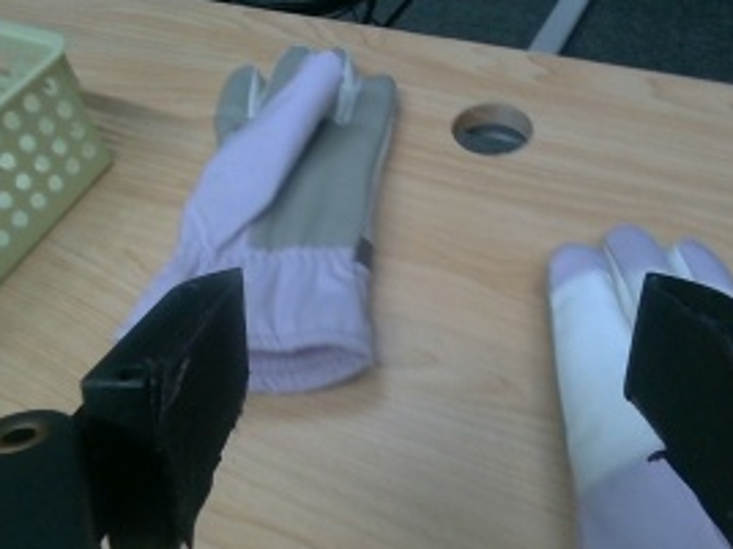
depth reading for pixel (201, 129) ... 15.8 inches.
straight-line distance pixel (318, 383) to pixel (337, 255) ... 2.5 inches.
pixel (378, 17) depth from viewpoint ... 62.1 inches.
measured depth of pixel (337, 255) ... 11.5 inches.
pixel (417, 173) z distance from camera ... 14.0 inches.
